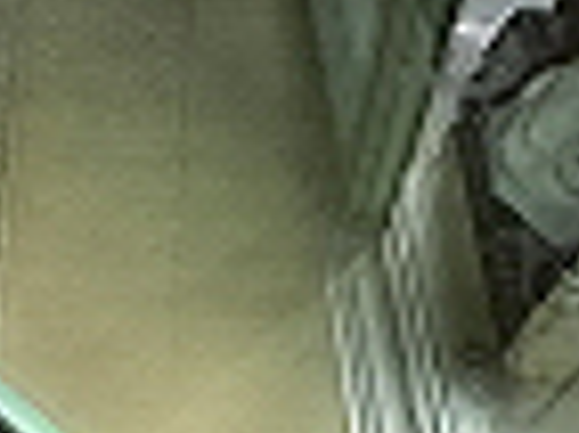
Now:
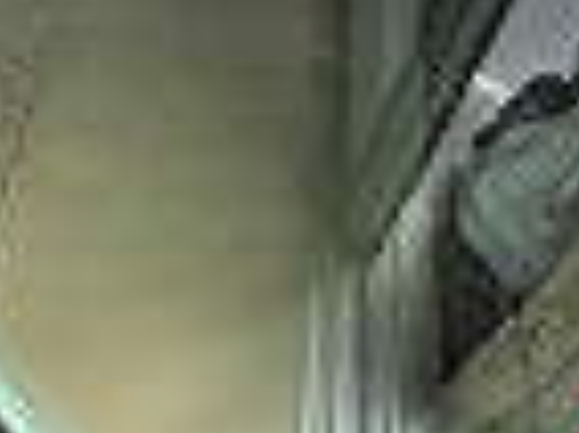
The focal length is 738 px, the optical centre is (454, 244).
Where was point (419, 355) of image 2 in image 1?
[468, 324]
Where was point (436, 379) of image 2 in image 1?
[493, 346]
